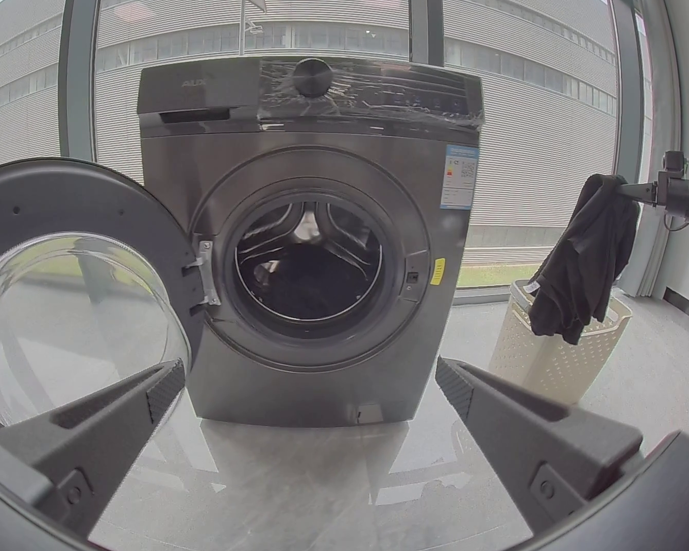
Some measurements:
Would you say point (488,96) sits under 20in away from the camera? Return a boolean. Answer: false
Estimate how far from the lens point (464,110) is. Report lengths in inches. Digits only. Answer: 14.8
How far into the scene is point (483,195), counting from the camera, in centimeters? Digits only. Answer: 115.6
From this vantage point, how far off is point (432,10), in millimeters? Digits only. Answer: 661
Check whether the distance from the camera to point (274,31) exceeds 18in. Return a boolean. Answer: true
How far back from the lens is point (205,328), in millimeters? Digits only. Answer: 502
